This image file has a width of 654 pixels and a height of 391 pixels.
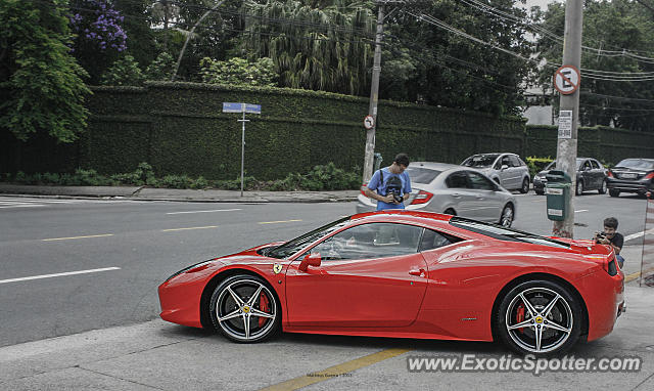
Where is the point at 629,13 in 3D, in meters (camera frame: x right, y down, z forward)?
(25.14, -15.05, 57.19)

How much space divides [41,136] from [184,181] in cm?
616

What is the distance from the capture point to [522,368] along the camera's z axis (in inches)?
206

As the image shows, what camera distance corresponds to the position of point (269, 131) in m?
28.3

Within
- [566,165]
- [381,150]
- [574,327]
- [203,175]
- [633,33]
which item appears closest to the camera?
[574,327]

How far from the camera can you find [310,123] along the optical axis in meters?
29.3

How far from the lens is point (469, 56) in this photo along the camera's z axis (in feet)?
111

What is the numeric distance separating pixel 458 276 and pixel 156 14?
126 ft

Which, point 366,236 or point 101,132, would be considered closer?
point 366,236

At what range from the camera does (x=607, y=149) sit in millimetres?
51281

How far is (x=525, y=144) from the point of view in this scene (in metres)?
44.8

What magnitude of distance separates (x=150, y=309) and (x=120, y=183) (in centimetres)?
2036

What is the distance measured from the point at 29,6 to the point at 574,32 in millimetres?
19526

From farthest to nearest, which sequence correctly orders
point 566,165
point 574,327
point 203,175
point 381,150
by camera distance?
point 381,150 → point 203,175 → point 566,165 → point 574,327

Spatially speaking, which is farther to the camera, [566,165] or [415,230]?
[566,165]

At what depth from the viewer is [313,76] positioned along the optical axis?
100ft

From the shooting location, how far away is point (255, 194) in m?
25.5

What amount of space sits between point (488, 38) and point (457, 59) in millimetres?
2689

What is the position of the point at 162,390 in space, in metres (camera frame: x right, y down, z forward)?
(-1.12, 1.33, 4.70)

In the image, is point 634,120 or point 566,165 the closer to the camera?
point 566,165

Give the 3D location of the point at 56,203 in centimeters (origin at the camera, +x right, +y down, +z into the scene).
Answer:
(-803, 23, 2047)

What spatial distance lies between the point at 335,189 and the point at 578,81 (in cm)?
1978

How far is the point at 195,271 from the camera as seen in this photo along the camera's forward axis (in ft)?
20.5
